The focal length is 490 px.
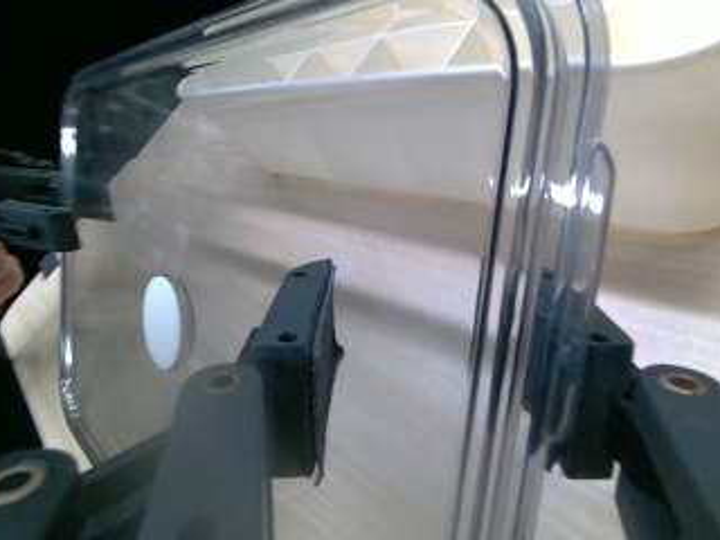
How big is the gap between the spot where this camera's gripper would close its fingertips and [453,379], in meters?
0.072

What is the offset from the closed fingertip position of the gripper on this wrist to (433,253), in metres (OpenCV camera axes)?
(0.019, -0.014, 0.100)

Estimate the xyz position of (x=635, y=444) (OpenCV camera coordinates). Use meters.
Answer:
(0.039, 0.025, 0.068)

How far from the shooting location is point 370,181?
246mm

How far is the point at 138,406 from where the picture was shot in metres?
0.282

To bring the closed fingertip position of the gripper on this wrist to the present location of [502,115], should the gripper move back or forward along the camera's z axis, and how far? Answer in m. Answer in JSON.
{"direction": "forward", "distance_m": 0.021}

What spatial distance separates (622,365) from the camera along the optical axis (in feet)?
0.233

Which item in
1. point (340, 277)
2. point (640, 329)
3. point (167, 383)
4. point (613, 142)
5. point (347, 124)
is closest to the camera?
point (613, 142)

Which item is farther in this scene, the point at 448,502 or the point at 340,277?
the point at 340,277

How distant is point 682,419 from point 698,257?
0.113 m

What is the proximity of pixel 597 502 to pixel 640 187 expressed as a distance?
0.298 feet

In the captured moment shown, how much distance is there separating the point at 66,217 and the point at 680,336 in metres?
0.278

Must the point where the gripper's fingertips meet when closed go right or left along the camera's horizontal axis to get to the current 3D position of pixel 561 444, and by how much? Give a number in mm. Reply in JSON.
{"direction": "right", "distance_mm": 19}

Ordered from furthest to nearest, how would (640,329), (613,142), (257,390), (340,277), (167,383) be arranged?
(167,383), (340,277), (640,329), (613,142), (257,390)

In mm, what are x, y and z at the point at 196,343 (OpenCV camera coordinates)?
(-92, 41, 279)

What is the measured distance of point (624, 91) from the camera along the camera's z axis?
110mm

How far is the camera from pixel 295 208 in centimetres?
29.3

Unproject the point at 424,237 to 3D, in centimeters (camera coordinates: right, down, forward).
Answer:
(2.9, -1.5, 22.0)

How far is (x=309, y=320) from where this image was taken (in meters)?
0.081

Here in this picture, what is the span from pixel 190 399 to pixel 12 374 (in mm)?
420

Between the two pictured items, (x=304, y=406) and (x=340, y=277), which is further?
(x=340, y=277)

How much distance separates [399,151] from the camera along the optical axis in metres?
0.201

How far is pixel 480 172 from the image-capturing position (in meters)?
0.181

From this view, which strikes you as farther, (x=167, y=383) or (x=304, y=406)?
(x=167, y=383)

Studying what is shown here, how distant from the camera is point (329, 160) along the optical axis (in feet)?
0.823

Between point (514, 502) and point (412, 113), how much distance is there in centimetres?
12.5

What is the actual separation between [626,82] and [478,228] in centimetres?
9.9
